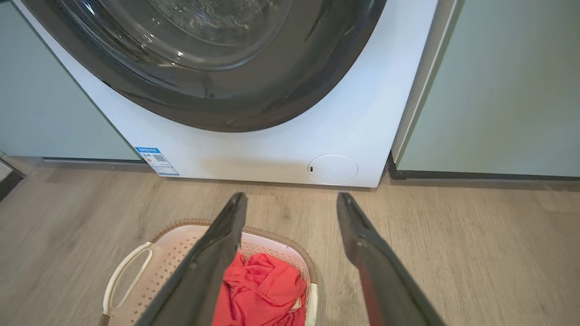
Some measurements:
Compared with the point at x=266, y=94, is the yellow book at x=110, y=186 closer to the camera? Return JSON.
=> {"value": null}
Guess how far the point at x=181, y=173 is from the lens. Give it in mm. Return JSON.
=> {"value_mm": 618}
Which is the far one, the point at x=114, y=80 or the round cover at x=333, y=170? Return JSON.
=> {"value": "round cover at x=333, y=170"}
